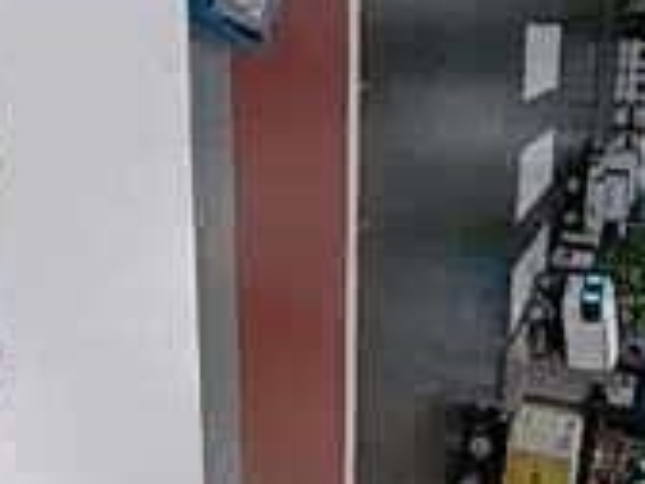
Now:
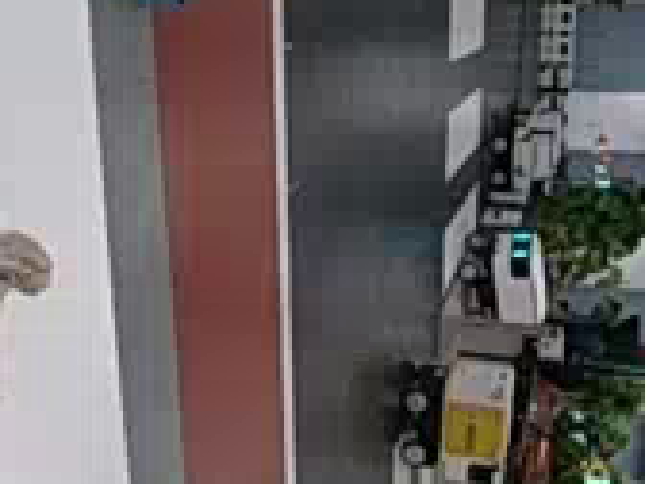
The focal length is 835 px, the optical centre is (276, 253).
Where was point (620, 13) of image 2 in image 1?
out of view
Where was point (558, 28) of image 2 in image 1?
[635, 66]
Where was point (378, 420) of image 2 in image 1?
[439, 462]
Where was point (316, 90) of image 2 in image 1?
[389, 129]
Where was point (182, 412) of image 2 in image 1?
[243, 453]
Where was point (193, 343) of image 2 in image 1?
[257, 384]
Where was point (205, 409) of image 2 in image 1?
[266, 450]
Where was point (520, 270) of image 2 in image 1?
[591, 314]
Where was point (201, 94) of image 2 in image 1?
[275, 133]
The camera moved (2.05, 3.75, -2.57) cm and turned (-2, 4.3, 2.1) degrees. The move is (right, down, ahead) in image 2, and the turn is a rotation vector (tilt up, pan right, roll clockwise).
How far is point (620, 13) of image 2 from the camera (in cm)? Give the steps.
Same point in image 1: out of view, so can't triangulate
Estimated depth ≈ 1351.8 cm
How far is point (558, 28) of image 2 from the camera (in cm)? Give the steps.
Same point in image 1: (635, 66)
Lens distortion: small
Without the rotation = (635, 66) rotated by (2, -4.3, -2.1) degrees = (558, 29)
Shift in y = 29 - 28 = 1 px, too small to triangulate
Estimated depth ≈ 1360.2 cm
